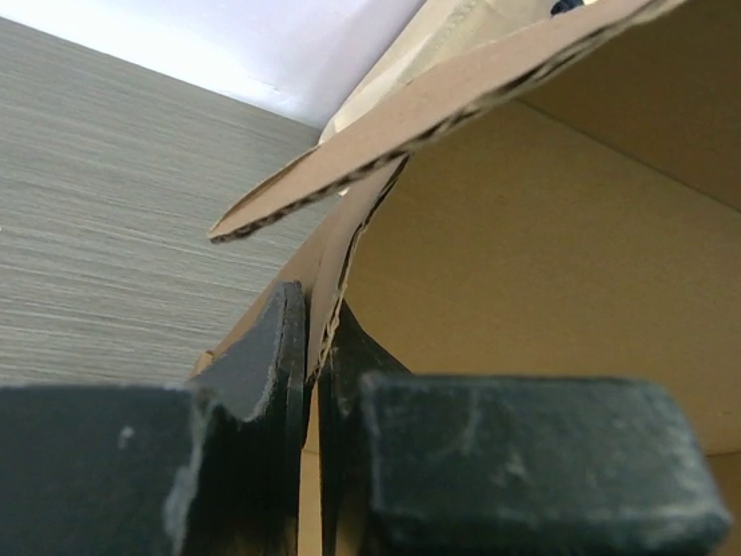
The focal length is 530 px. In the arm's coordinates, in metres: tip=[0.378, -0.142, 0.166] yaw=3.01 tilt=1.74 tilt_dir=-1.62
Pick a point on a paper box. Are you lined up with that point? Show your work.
Paper box: pixel (544, 207)
Going straight down, the gripper lands at: (158, 510)
Error right in the picture ≈ 0.064 m
Error up in the picture ≈ 0.034 m
Picture right, in the arm's axes = (cos(yaw), sin(yaw)) = (cos(3.01), sin(3.01)) = (-0.991, 0.131)
Picture up, in the arm's axes = (-sin(yaw), cos(yaw)) = (-0.131, -0.991)
Move = error right * picture right + error up * picture up = 0.064 * (-0.991, 0.131) + 0.034 * (-0.131, -0.991) = (-0.068, -0.025) m
New position = tip + move = (0.378, -0.142) + (-0.068, -0.025) = (0.310, -0.167) m
Length of the move = sqrt((-0.068)^2 + (-0.025)^2) = 0.072 m
Lined up (within 0.02 m)? 0.072 >= 0.02, so no
